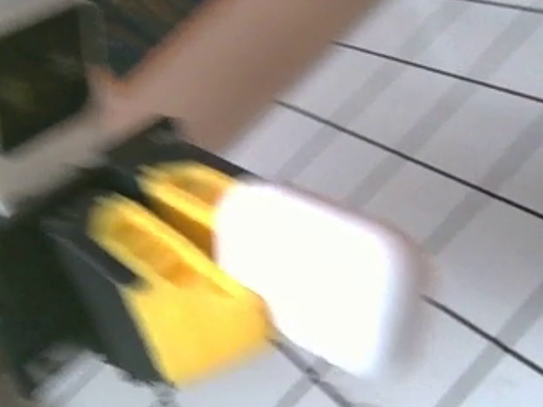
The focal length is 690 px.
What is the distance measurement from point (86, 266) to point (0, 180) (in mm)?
45

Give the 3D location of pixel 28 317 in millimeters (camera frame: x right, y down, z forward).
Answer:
(-77, 36, 216)

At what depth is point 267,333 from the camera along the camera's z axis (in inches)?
7.17

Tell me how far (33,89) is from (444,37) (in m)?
0.587

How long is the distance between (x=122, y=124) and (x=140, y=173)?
57.6 cm

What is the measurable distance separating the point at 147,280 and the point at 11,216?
0.055 m

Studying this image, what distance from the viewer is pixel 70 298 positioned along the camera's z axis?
0.218 meters

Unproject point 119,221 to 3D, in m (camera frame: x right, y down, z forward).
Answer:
(-0.045, 0.005, 0.205)

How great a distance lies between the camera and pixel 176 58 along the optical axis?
0.791 meters

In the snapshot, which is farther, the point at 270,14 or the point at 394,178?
the point at 270,14

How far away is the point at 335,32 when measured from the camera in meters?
0.893

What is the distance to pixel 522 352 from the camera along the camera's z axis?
0.450 meters

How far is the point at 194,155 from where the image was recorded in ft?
0.763

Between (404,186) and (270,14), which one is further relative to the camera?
(270,14)

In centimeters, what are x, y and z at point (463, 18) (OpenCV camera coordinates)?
(19.9, -19.2, 71.7)

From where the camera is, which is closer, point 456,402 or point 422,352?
point 456,402

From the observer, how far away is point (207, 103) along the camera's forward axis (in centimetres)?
82.7

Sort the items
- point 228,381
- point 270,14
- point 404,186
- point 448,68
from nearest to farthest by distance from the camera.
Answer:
point 228,381 → point 404,186 → point 448,68 → point 270,14

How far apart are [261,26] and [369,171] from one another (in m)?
0.288

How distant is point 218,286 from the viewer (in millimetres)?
185

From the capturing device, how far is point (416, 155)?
0.621 m

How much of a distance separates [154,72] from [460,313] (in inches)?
17.96

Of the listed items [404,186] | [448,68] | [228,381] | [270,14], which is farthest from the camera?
[270,14]
